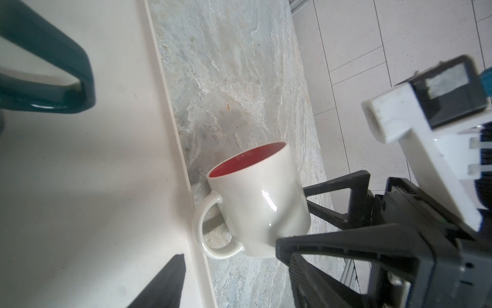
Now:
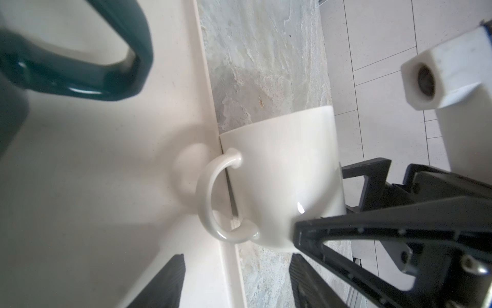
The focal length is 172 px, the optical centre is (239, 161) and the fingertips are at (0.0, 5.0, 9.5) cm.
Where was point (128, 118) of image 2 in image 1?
[93, 127]
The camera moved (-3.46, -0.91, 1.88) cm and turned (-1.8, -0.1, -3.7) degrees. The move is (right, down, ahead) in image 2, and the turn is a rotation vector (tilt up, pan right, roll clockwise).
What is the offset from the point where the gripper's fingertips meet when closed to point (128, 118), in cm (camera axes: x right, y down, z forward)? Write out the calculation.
In image 1: (93, 127)
Lens distortion: small
Without the rotation = (93, 127) rotated by (1.8, 0.1, 3.7) degrees = (95, 112)
Disparity in x = 95 − 128 = -33 px
Pixels from centre = 95 − 239 = -144 px
Depth = (focal length × move right − pixels from centre × move ahead) / disparity = (172 × (-3.46) − (-144) × 1.88) / (-33) = (-595.12 − (-270.72)) / (-33) = -324.4 / (-33) = 9.8 cm
Right of the camera ≈ -6.3 cm
Down from the camera ≈ -2.3 cm
From the fingertips = (right, down, depth) − fingertips = (-6.3, -2.3, 9.8) − (0.0, 5.0, 9.5) = (-6.3, -7.3, 0.3) cm
Is that point where the fingertips would close? no
